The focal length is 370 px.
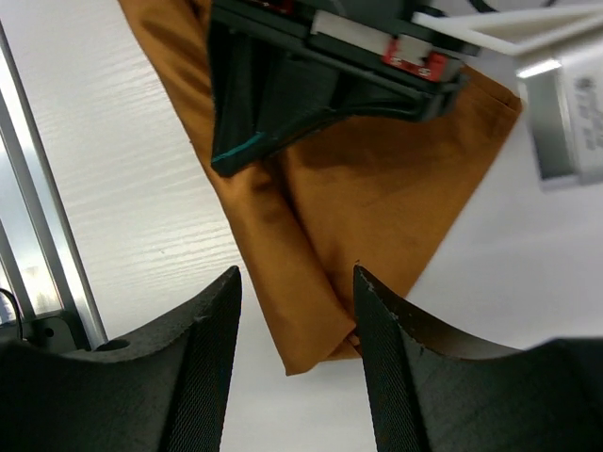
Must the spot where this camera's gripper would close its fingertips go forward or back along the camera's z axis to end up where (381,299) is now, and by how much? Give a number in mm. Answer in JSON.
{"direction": "back", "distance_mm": 42}

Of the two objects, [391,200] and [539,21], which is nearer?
[539,21]

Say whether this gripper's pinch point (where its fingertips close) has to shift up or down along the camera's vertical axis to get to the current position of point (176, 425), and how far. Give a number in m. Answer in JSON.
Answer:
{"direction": "down", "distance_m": 0.019}

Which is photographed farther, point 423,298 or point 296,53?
point 423,298

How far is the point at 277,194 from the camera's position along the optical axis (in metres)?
0.210

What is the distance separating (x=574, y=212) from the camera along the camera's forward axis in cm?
21.2

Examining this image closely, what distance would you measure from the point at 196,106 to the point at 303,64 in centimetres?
8.9

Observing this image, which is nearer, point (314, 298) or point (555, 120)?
point (555, 120)

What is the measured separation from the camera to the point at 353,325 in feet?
0.707

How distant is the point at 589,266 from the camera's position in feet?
0.710

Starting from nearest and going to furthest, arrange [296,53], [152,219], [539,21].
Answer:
1. [539,21]
2. [296,53]
3. [152,219]

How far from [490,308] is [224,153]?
0.183 m

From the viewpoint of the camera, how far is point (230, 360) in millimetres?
126

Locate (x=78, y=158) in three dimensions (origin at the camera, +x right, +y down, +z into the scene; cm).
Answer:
(-13.8, -4.3, 22.7)

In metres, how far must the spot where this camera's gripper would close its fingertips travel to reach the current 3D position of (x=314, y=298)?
0.064

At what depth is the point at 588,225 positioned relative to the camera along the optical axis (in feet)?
0.698

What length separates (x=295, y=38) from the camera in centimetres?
13.4

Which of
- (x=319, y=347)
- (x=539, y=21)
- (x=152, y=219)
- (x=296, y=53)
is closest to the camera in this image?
(x=539, y=21)

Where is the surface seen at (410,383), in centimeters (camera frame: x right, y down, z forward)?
(2.2, 3.1, 7.3)

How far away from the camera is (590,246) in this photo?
21.5cm

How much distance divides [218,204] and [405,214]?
11.3cm

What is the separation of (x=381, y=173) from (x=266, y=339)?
0.127 m

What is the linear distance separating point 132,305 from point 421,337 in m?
0.212

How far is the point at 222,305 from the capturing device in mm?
114

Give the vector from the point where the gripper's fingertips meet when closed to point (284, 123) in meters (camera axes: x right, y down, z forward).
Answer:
(-0.005, -0.067, 0.016)

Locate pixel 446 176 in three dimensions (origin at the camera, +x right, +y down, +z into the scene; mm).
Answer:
(85, -29, 213)

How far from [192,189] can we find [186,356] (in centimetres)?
16.1
